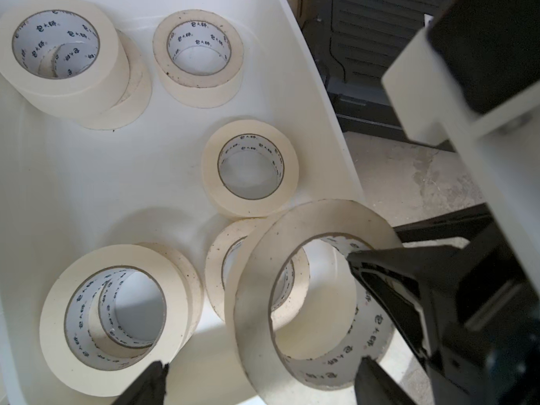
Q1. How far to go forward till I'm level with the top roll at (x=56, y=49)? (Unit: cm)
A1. 29.8 cm

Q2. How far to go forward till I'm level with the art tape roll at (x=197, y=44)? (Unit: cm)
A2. 38.5 cm

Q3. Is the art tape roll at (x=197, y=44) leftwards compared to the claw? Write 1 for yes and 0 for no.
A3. 1

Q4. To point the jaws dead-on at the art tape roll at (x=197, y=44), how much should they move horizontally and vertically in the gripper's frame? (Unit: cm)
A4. left by 9.8 cm and up by 13.6 cm

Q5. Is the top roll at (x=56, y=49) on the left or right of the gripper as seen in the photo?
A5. left

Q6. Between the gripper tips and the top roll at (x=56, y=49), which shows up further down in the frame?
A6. the gripper tips

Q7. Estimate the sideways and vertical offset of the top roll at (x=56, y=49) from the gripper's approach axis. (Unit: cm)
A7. left by 24.4 cm and up by 12.3 cm

